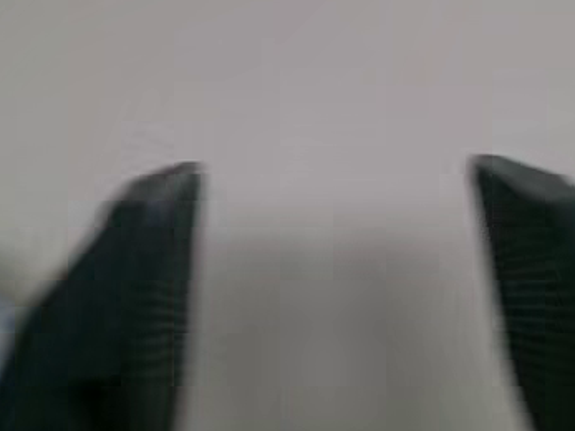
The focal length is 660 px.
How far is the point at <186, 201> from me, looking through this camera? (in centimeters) 8.8
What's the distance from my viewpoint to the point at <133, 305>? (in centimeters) 6.6
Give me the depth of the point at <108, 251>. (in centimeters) 7.2
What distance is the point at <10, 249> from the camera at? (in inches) 6.7
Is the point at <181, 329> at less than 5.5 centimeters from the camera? No
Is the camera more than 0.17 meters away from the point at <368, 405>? No
